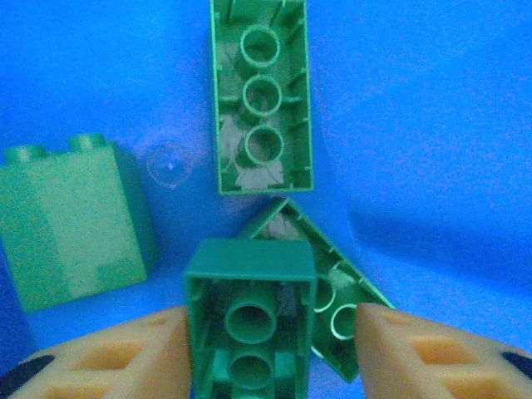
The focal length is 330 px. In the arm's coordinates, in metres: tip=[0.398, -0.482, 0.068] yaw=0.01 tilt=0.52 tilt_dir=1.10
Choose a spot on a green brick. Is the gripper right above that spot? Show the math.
Green brick: pixel (250, 291)
Going straight down, the gripper lands at: (274, 322)
Error right in the image: about -0.009 m
Error up in the image: about 0.012 m
Image right, in the arm's axes = (cos(yaw), sin(yaw)) = (cos(0.01), sin(0.01)) = (1.000, 0.010)
Image up, in the arm's axes = (-sin(yaw), cos(yaw)) = (-0.010, 1.000)
Move = error right * image right + error up * image up = -0.009 * (1.000, 0.010) + 0.012 * (-0.010, 1.000) = (-0.009, 0.012) m
Target = tip + move = (0.398, -0.482) + (-0.009, 0.012) = (0.389, -0.470) m
Distance to move = sqrt((-0.009)^2 + 0.012^2) = 0.015 m
Lined up (within 0.02 m)? 0.015 < 0.02, so yes
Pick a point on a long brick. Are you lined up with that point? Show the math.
Long brick: pixel (262, 100)
Going straight down, the gripper lands at: (274, 322)
Error right in the image: about 0.002 m
Error up in the image: about 0.071 m
Image right, in the arm's axes = (cos(yaw), sin(yaw)) = (cos(0.01), sin(0.01)) = (1.000, 0.010)
Image up, in the arm's axes = (-sin(yaw), cos(yaw)) = (-0.010, 1.000)
Move = error right * image right + error up * image up = 0.002 * (1.000, 0.010) + 0.071 * (-0.010, 1.000) = (0.001, 0.071) m
Target = tip + move = (0.398, -0.482) + (0.001, 0.071) = (0.399, -0.411) m
Distance to move = sqrt(0.001^2 + 0.071^2) = 0.071 m
Lined up (within 0.02 m)? 0.071 >= 0.02, so no
